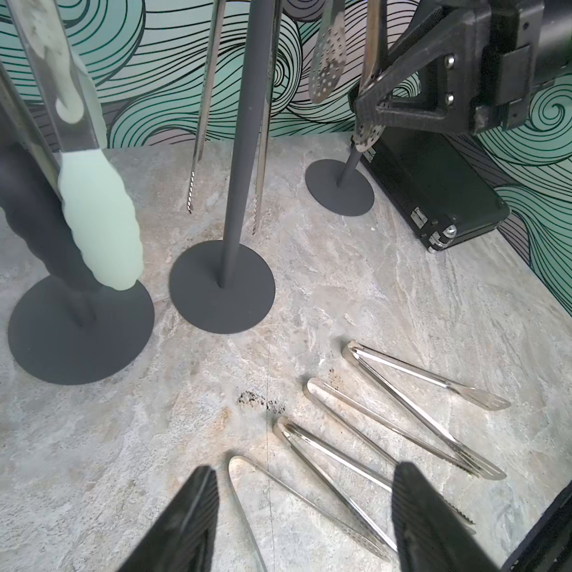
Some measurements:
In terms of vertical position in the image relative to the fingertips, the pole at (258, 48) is further up.
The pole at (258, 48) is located 22.7 centimetres from the end effector's fingertips.
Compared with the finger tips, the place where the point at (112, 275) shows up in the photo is higher.
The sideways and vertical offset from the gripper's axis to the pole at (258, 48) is 3.0 centimetres to the left and 12.5 centimetres up.
